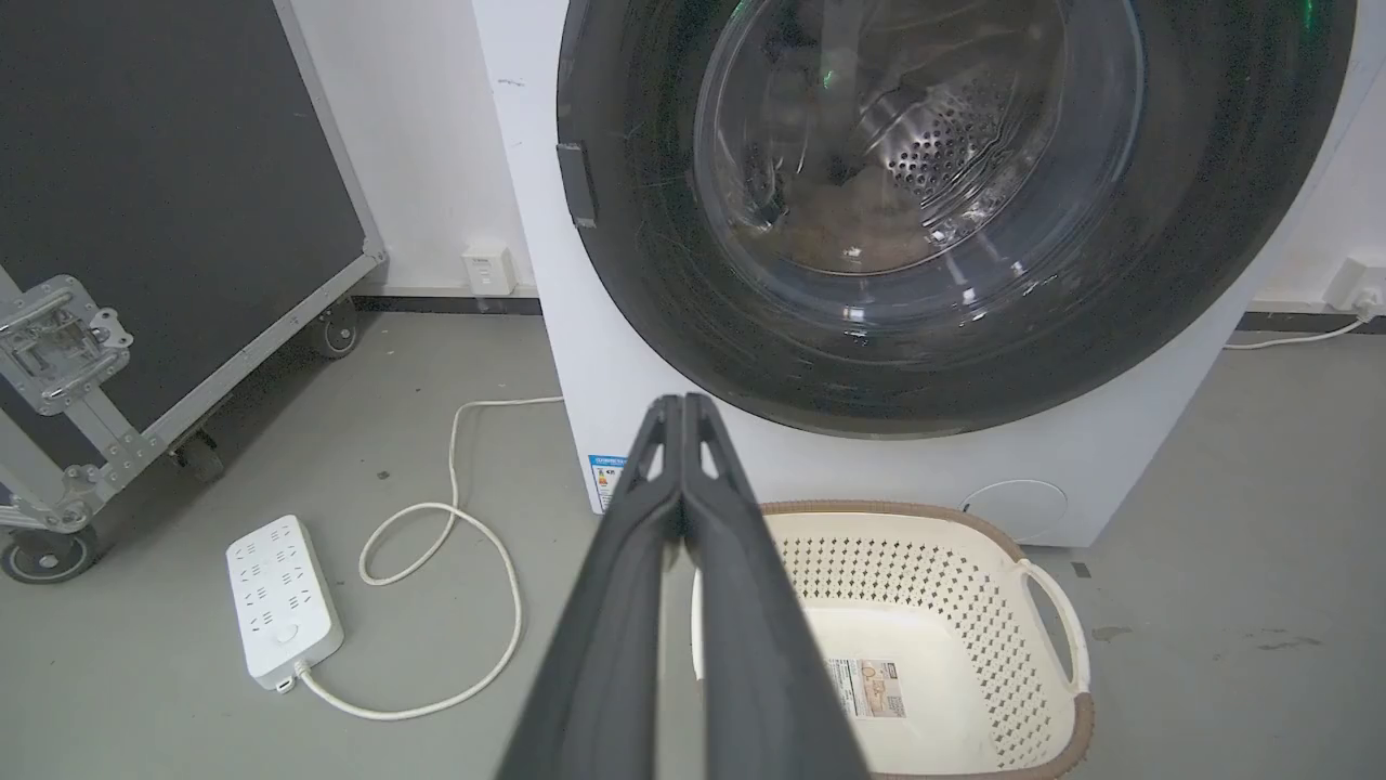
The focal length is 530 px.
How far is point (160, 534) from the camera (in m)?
0.761
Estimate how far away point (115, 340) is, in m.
0.629
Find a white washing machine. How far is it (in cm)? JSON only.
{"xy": [906, 218], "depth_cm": 44.9}
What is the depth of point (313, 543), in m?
0.734
